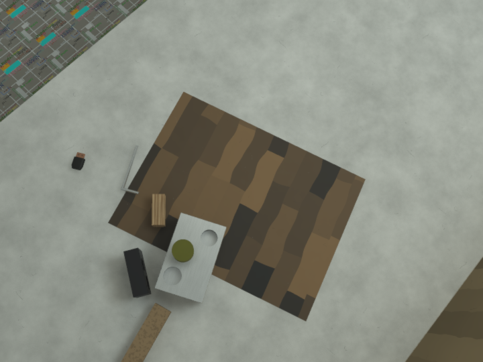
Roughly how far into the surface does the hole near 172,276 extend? 10 mm
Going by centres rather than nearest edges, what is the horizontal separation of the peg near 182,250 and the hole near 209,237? 47 mm
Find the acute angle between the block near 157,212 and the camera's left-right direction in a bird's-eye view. 88°
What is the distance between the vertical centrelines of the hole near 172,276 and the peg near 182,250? 42 mm
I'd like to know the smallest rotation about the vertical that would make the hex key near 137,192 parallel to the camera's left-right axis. 76°
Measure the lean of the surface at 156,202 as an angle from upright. 90°
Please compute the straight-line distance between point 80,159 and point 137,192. 117 mm
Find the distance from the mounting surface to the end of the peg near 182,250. 22 mm
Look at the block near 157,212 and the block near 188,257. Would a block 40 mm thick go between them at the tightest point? no
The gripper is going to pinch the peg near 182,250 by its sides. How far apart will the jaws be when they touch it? 35 mm
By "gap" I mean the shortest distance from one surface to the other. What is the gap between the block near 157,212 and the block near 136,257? 45 mm
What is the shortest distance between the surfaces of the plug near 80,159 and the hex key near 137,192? 76 mm
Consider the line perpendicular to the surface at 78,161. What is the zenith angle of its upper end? 1°
